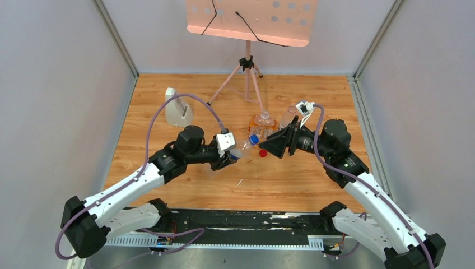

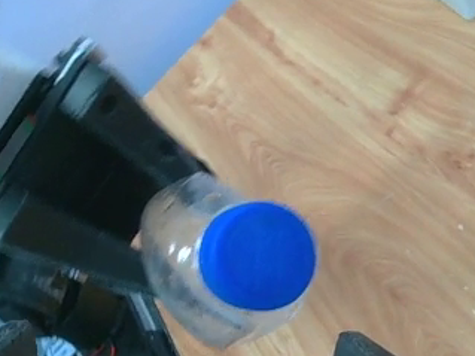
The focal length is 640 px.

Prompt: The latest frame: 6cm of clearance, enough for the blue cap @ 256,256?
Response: yes

